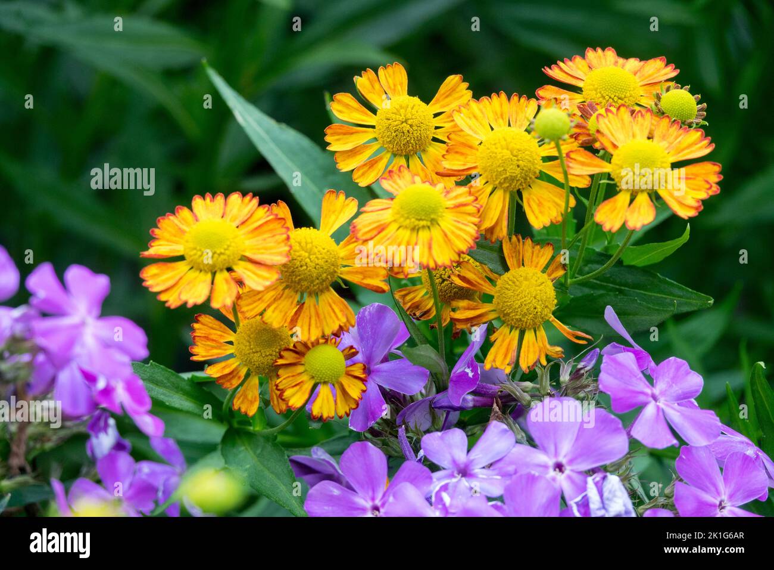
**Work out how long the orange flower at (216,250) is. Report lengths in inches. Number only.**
1.6

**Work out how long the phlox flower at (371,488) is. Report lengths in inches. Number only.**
1.3

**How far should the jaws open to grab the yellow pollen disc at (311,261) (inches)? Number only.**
0.7

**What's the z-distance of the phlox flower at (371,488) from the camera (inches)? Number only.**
13.2

